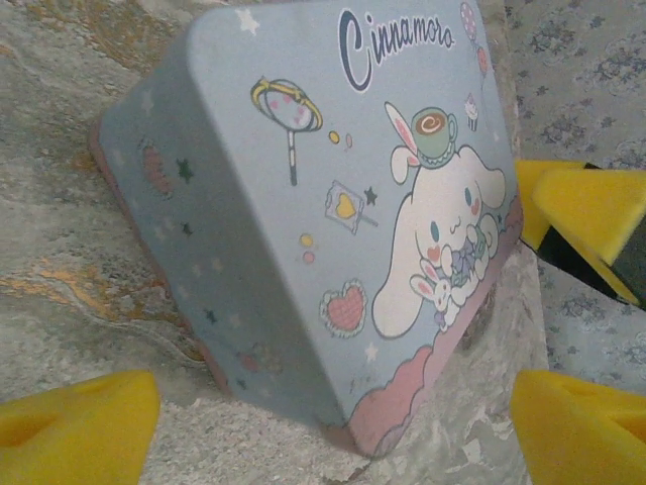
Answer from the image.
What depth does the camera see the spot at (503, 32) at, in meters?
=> 0.443 meters.
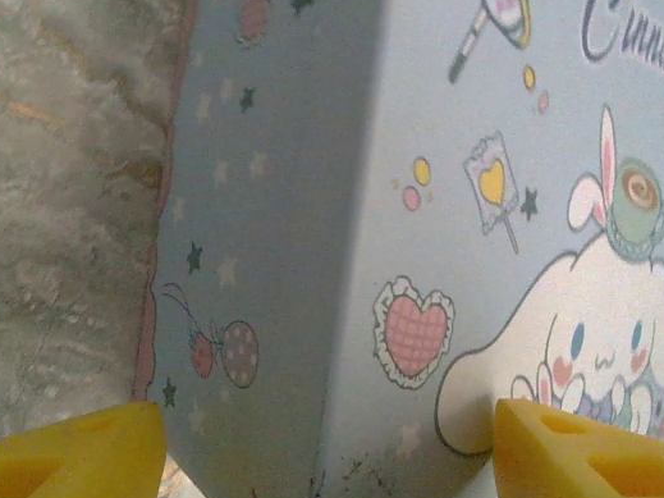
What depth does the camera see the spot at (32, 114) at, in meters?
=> 0.102 meters.
